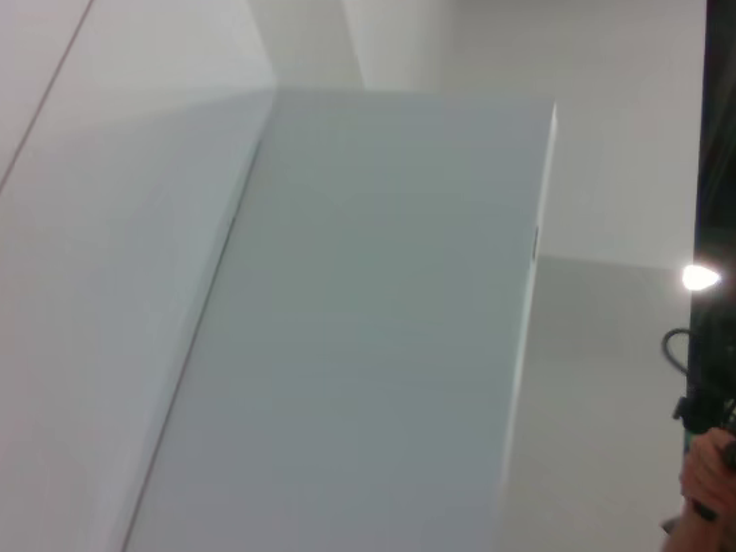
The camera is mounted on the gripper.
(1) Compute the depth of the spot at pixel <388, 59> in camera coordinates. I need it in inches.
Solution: Roughly 70.1 inches.
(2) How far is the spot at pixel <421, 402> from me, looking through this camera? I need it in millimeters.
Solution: Roughly 895 millimeters.
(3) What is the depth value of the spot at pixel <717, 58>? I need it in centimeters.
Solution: Roughly 353.0 centimeters.
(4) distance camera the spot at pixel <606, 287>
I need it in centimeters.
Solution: Roughly 203.1 centimeters.
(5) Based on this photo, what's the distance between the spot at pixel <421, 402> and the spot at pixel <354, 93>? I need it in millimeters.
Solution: Roughly 461 millimeters.
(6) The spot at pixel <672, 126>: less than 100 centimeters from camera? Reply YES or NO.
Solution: NO.
